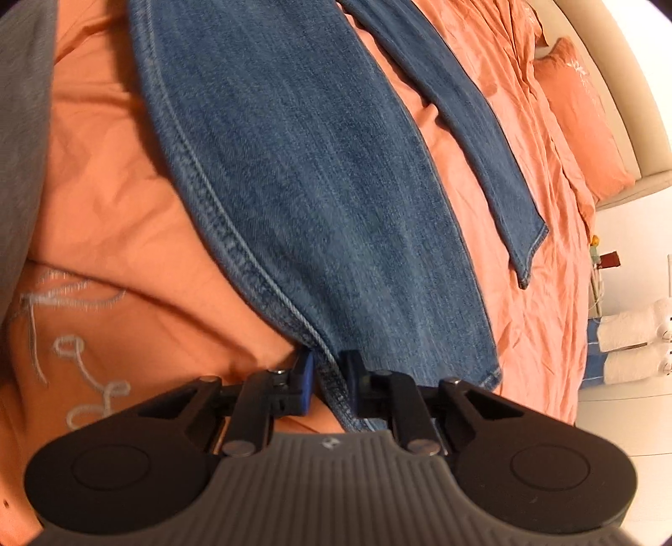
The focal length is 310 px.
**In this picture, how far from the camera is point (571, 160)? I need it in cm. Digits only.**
78.9

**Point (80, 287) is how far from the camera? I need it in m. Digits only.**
0.097

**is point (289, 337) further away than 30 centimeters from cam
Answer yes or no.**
No.

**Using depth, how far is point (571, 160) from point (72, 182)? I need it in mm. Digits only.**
1227

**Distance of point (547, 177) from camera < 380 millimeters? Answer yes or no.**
No.

